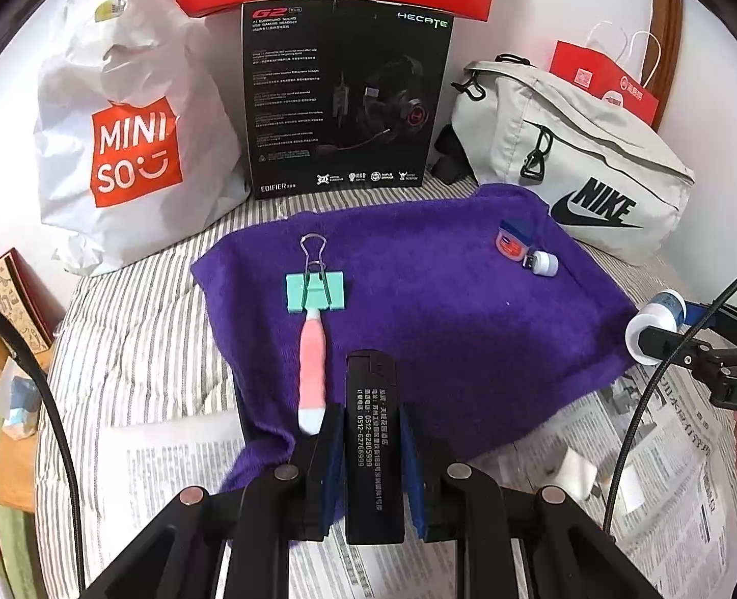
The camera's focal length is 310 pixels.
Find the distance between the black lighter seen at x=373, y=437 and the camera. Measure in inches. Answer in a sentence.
The depth of the black lighter seen at x=373, y=437 is 4.0 in.
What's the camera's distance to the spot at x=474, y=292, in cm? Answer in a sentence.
The camera sees the spot at x=474, y=292 at a depth of 25.3 cm.
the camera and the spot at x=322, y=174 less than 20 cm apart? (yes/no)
No.
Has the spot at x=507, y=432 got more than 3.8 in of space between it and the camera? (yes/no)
Yes.
